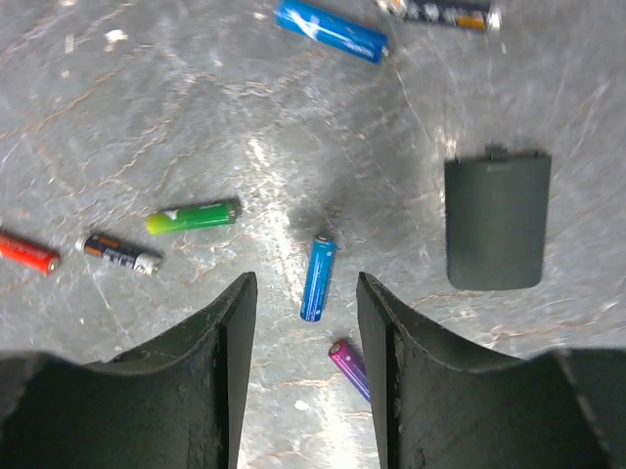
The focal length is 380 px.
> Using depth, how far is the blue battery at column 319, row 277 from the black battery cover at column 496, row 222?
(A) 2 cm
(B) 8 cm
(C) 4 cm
B
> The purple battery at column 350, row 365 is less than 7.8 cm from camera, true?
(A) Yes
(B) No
B
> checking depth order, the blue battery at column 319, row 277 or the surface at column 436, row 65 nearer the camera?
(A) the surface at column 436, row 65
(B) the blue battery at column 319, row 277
A
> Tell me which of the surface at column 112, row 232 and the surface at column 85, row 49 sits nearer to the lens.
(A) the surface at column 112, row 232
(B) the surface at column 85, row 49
B
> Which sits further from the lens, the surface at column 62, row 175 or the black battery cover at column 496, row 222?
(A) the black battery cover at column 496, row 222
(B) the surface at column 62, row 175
B
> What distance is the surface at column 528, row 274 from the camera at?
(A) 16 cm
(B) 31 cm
A
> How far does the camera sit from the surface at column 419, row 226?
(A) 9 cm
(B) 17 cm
B
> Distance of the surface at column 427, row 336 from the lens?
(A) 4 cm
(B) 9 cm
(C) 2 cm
B
